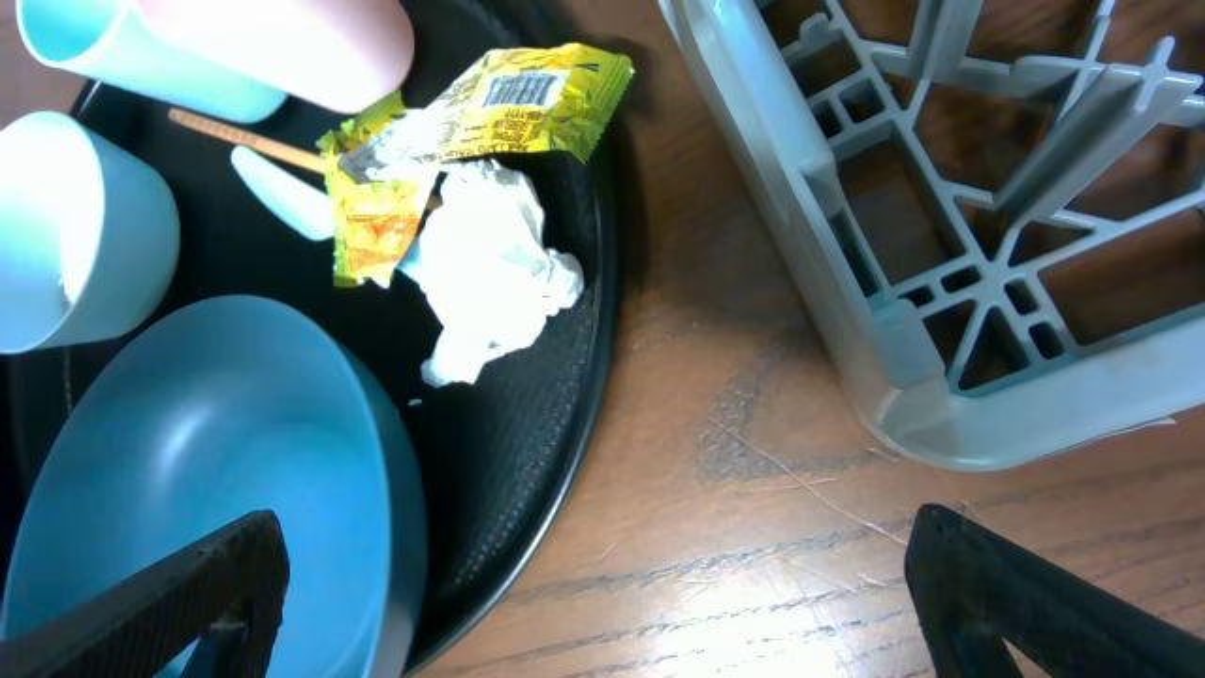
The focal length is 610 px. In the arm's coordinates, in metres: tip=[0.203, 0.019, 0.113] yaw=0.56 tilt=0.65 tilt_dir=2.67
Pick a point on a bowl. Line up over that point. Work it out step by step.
Bowl: pixel (236, 420)
Spot straight below the gripper: (729, 477)
Offset right in the picture ≈ -0.221 m
Offset up in the picture ≈ 0.016 m
Picture right, in the arm's axes = (cos(yaw), sin(yaw)) = (cos(0.56), sin(0.56)) = (0.847, 0.531)
Picture up, in the arm's axes = (-sin(yaw), cos(yaw)) = (-0.531, 0.847)
Move = offset right × picture right + offset up × picture up = -0.221 × (0.847, 0.531) + 0.016 × (-0.531, 0.847) = (-0.196, -0.104) m
Goal = tip + move = (0.203, 0.019) + (-0.196, -0.104) = (0.007, -0.085) m
Distance to move = √((-0.196)² + (-0.104)²) = 0.222 m
Lined up before the move (within 0.02 m)? 0.222 ≥ 0.02, so no
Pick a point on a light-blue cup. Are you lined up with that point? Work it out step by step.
Light-blue cup: pixel (157, 66)
Spot straight below the gripper: (729, 477)
Offset right in the picture ≈ -0.212 m
Offset up in the picture ≈ 0.157 m
Picture right, in the arm's axes = (cos(yaw), sin(yaw)) = (cos(0.56), sin(0.56)) = (0.847, 0.531)
Picture up, in the arm's axes = (-sin(yaw), cos(yaw)) = (-0.531, 0.847)
Move = offset right × picture right + offset up × picture up = -0.212 × (0.847, 0.531) + 0.157 × (-0.531, 0.847) = (-0.263, 0.020) m
Goal = tip + move = (0.203, 0.019) + (-0.263, 0.020) = (-0.060, 0.039) m
Distance to move = √((-0.263)² + 0.020²) = 0.264 m
Lined up (within 0.02 m)? 0.264 ≥ 0.02, so no
